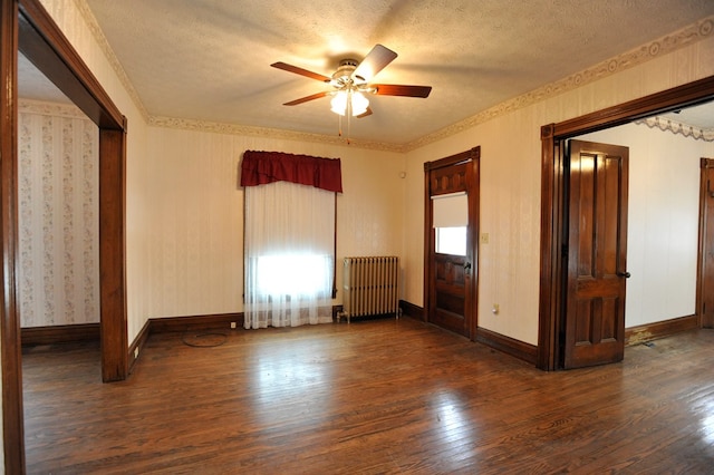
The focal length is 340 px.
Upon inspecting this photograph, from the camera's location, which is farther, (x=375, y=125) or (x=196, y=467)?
(x=375, y=125)

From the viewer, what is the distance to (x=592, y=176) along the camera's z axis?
3258 millimetres

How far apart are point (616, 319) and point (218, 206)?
184 inches

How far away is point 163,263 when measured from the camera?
4203 mm

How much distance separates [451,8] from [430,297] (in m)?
3.60

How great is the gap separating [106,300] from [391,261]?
3.49m

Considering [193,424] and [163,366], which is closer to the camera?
[193,424]

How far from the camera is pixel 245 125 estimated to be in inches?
174

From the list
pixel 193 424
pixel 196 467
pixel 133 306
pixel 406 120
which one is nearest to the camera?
pixel 196 467

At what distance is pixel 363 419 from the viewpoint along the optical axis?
2355 mm

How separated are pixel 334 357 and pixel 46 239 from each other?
3.51 metres

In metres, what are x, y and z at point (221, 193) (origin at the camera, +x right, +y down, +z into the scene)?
(-1.77, -0.57, 4.43)

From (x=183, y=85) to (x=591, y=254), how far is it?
4215mm

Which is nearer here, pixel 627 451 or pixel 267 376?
pixel 627 451

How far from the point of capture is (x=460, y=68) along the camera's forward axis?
2.83m

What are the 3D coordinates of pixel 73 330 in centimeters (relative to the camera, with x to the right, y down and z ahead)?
(-327, 107, 392)

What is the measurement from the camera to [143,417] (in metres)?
2.34

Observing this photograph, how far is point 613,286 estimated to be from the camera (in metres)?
3.39

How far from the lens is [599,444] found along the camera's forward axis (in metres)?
2.12

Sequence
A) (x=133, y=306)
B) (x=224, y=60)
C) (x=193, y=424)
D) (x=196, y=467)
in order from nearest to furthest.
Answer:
(x=196, y=467), (x=193, y=424), (x=224, y=60), (x=133, y=306)

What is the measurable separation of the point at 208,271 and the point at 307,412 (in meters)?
2.62

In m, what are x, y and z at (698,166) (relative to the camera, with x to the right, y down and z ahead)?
(4.45, -0.92, 4.43)

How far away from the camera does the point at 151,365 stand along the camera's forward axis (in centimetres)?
322
